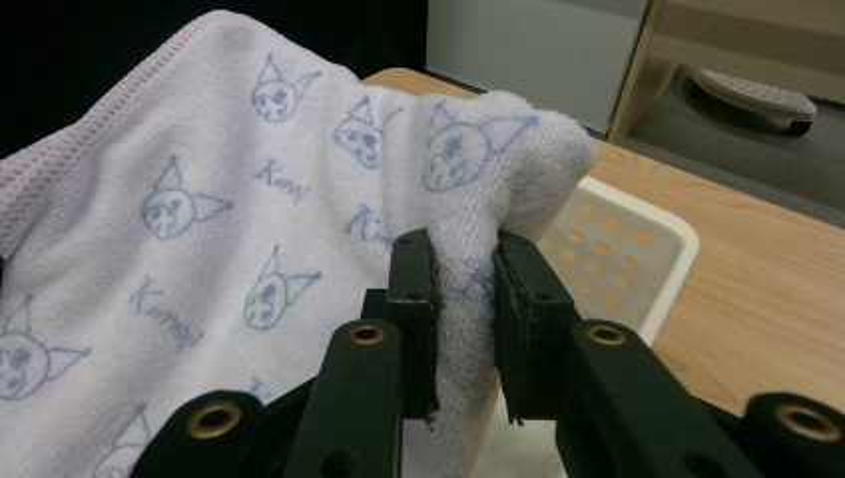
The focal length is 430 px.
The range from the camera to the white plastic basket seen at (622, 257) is 22.1 centimetres.
